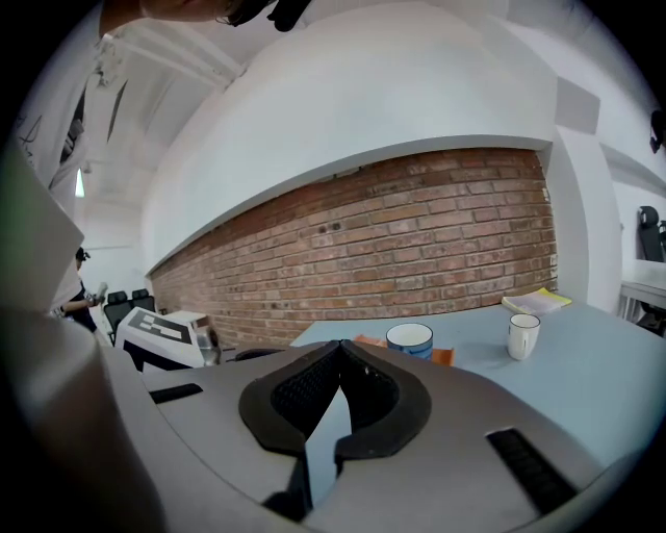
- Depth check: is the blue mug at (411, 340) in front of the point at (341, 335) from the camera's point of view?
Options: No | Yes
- Yes
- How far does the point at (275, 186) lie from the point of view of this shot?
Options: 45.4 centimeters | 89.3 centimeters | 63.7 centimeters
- 63.7 centimeters
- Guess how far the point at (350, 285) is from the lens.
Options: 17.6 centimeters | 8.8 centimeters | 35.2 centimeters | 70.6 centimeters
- 70.6 centimeters
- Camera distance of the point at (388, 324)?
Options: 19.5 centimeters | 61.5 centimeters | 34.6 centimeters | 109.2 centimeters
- 61.5 centimeters
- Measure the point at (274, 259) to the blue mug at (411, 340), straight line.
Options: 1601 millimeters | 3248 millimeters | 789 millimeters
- 789 millimeters
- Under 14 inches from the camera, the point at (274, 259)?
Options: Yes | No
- No
